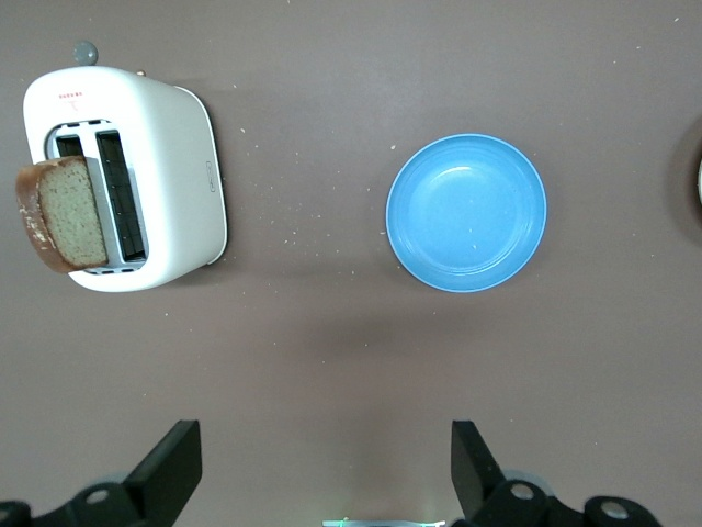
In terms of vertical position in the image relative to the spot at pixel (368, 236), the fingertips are further down.
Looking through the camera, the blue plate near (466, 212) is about 549 millimeters away.
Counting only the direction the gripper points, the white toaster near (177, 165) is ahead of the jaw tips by 296 millimeters.
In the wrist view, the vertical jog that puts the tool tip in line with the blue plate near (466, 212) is 100 millimeters up.
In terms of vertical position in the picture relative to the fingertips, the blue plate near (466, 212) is further up.
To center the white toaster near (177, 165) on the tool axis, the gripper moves 178 millimeters to the left and 146 millimeters up.
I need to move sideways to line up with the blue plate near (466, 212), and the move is 154 millimeters to the right.
